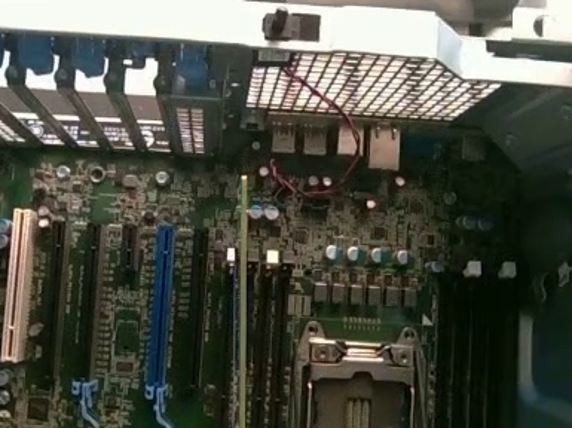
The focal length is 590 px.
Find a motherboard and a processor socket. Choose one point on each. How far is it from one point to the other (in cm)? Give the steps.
Motherboard: at (171, 314), depth ~ 33.8 cm
Processor socket: at (355, 409), depth ~ 33.2 cm
Difference in the image plane ~ 11.8 cm
Depth difference = 33.8 - 33.2 = 0.6 cm
Total distance = sqrt(difference in the image plane**2 + depth difference**2) = sqrt(11.8**2 + 0.6**2) = 11.8 cm
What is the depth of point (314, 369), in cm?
33.0
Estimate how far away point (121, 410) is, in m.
0.333
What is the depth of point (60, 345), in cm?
33.2
